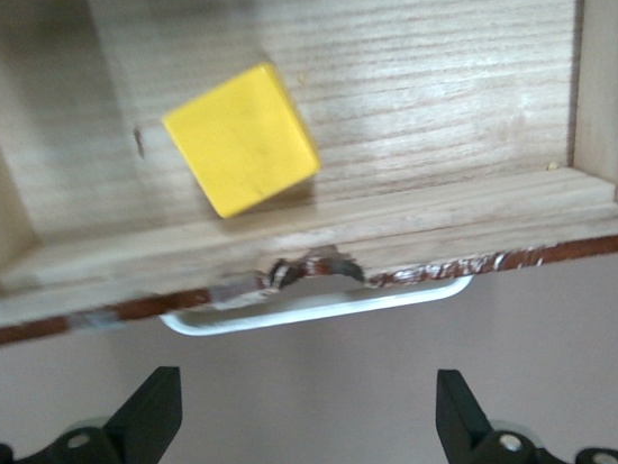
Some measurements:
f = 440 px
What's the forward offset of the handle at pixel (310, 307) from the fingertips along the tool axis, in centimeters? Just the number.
6.8
